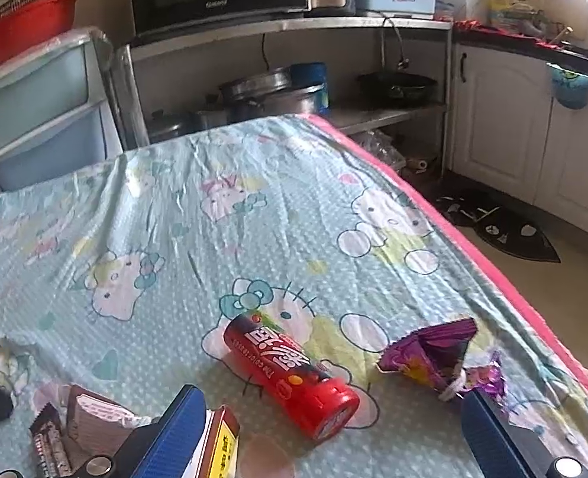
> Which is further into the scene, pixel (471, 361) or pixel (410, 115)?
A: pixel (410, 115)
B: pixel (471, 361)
A: pixel (410, 115)
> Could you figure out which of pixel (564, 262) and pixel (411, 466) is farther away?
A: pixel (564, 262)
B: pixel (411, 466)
A: pixel (564, 262)
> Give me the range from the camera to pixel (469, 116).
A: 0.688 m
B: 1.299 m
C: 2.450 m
B: 1.299 m
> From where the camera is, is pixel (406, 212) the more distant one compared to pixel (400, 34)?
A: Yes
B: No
B: No
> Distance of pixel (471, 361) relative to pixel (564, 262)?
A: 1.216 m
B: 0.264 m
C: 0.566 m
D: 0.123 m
A: 1.216 m
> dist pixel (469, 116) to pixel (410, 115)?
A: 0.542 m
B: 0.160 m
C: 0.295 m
C: 0.295 m
